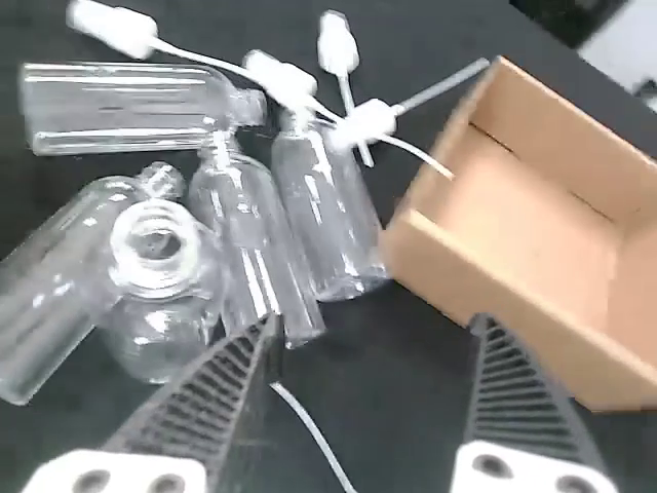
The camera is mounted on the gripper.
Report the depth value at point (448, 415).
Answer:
235 mm.
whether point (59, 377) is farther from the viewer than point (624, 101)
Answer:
No.
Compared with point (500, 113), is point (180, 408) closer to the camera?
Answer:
Yes.
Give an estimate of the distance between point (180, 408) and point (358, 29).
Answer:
329 mm.
